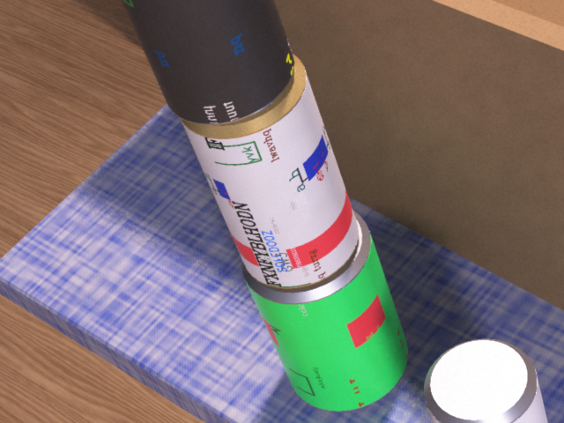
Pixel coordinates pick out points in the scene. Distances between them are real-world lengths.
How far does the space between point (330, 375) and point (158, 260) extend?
0.666 ft

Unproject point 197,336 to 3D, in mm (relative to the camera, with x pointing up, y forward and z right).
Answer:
(-80, 890, -54)

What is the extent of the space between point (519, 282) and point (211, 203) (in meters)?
0.237

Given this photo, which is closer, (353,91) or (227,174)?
(227,174)

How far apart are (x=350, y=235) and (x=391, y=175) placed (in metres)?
0.140

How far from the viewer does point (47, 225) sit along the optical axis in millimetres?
1001

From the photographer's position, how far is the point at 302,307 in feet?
2.444

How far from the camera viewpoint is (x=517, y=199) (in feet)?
2.548

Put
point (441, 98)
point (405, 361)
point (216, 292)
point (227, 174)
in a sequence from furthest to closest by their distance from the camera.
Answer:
1. point (216, 292)
2. point (405, 361)
3. point (441, 98)
4. point (227, 174)

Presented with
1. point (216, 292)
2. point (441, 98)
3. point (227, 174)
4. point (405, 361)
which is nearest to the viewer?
point (227, 174)

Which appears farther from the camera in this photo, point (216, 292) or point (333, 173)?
point (216, 292)

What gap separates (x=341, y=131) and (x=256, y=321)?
13.2 centimetres

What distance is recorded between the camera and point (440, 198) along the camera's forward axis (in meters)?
0.844

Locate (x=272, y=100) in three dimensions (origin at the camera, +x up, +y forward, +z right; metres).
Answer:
(0.053, 0.657, -0.004)

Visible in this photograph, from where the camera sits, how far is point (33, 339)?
7.384 ft

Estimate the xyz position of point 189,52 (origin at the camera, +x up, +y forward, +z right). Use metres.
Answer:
(0.072, 0.625, -0.041)

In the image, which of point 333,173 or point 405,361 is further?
point 405,361

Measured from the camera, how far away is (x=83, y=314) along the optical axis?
3.053 feet

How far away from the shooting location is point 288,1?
0.815 metres

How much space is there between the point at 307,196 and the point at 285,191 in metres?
0.014

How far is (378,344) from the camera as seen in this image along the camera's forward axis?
30.94 inches

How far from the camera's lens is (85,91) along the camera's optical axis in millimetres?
2665

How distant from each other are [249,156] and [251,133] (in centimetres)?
1.5
